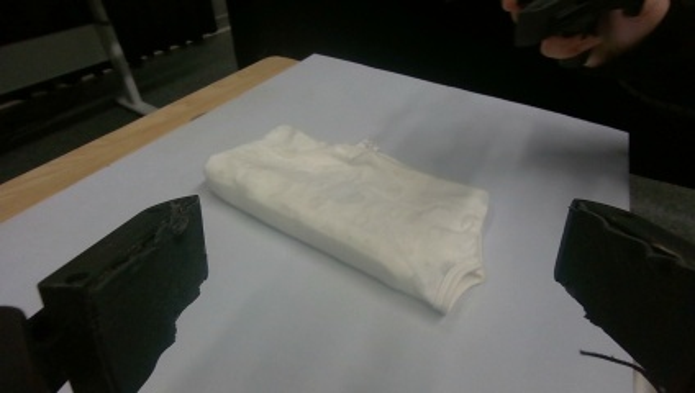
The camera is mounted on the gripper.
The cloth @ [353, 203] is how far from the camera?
I'd say 0.315m.
